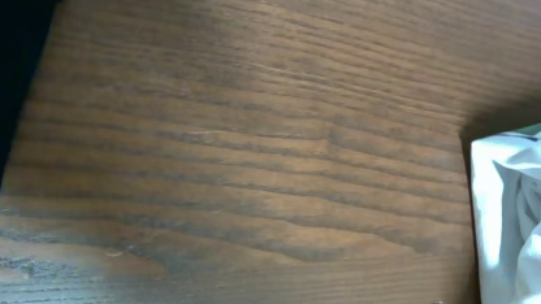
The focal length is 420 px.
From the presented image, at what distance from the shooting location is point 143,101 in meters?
0.20

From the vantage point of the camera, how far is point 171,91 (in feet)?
0.69

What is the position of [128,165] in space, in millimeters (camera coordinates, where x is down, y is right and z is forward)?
(7, -68, 199)

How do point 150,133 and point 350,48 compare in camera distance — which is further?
point 350,48

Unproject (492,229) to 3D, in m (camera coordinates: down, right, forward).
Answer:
(0.053, 0.152, 0.287)

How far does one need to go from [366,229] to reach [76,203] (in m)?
0.16

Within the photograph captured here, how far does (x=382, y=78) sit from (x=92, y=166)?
7.00 inches

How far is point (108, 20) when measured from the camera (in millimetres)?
199

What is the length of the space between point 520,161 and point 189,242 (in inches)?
8.38

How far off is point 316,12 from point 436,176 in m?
0.13

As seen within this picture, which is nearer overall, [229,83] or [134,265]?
[134,265]

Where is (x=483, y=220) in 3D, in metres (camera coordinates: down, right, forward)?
(0.047, 0.146, 0.289)

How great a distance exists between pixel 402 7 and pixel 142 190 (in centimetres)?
19.9

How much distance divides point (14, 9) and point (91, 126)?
0.186 ft

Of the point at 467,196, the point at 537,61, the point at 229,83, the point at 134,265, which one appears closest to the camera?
the point at 134,265

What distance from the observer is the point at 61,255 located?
0.18 m

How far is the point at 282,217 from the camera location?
0.23 metres

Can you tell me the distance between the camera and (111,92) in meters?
0.20

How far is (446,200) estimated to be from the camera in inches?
11.34

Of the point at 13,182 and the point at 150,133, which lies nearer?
the point at 13,182

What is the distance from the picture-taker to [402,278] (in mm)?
269

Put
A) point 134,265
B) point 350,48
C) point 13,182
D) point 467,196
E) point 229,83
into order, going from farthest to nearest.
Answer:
point 467,196 → point 350,48 → point 229,83 → point 134,265 → point 13,182

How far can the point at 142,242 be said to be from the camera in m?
0.20
